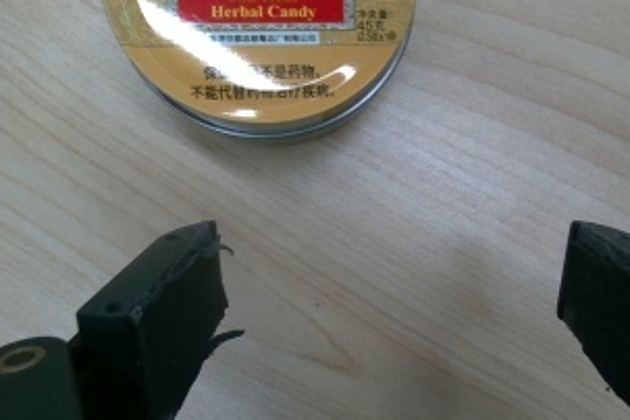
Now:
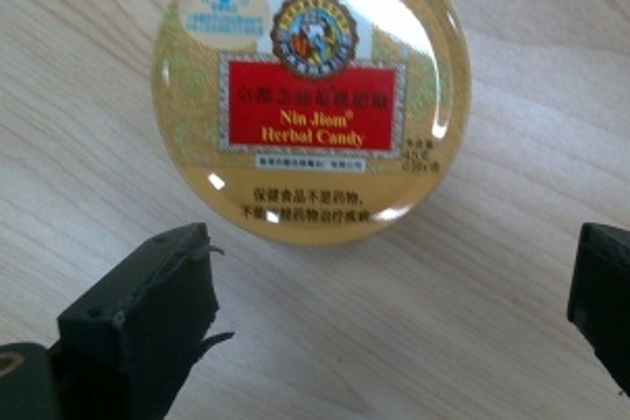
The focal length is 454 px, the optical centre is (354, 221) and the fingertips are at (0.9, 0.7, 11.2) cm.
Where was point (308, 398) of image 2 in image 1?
[283, 356]
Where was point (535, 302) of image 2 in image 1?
[527, 220]
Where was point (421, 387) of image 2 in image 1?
[414, 334]
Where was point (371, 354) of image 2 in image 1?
[352, 295]
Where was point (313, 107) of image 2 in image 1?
out of view
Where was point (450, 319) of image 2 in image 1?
[436, 246]
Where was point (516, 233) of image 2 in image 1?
[489, 142]
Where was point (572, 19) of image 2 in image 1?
out of view
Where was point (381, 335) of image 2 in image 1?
[362, 271]
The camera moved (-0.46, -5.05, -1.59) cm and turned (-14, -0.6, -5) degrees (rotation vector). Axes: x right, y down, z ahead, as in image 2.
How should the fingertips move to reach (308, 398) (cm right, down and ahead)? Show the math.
Match in image 1: (283, 356)
Lens distortion: small
Corrected for the turn = (283, 356) rotated by (14, 0.6, 5) degrees = (284, 235)
Disparity in y = 235 − 398 = -163 px
Pixels from centre = 235 − 221 = 14 px
Depth = (focal length × move down − pixels from centre × move ahead) ÷ disparity = (454 × (-5.05) − 14 × (-1.59)) ÷ (-163) = (-2292.7 − (-22.26)) ÷ (-163) = -2270.44 ÷ (-163) = 13.9 cm
Right of the camera = (x − centre x) × depth ÷ focal length = (308 − 354) × 13.9 ÷ 454 = -1.4 cm
Down from the camera = (y − centre y) × depth ÷ focal length = (398 − 221) × 13.9 ÷ 454 = 5.4 cm
Offset = (right, down, depth) − fingertips = (-1.4, 5.4, 13.9) − (0.9, 0.7, 11.2) = (-2.3, 4.7, 2.7) cm
Between the fingers? no
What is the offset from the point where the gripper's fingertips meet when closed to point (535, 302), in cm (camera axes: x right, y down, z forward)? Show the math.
Match in image 1: (527, 220)
Lens distortion: small
Corrected for the turn = (527, 220) rotated by (14, 0.6, 5) degrees = (542, 123)
Disparity in y = 123 − 302 = -179 px
Pixels from centre = 123 − 221 = -98 px
Depth = (focal length × move down − pixels from centre × move ahead) ÷ disparity = (454 × (-5.05) − (-98) × (-1.59)) ÷ (-179) = (-2292.7 − 155.82) ÷ (-179) = -2448.52 ÷ (-179) = 13.7 cm
Right of the camera = (x − centre x) × depth ÷ focal length = (535 − 354) × 13.7 ÷ 454 = 5.5 cm
Down from the camera = (y − centre y) × depth ÷ focal length = (302 − 221) × 13.7 ÷ 454 = 2.4 cm
Offset = (right, down, depth) − fingertips = (5.5, 2.4, 13.7) − (0.9, 0.7, 11.2) = (4.6, 1.7, 2.5) cm
Between the fingers? no
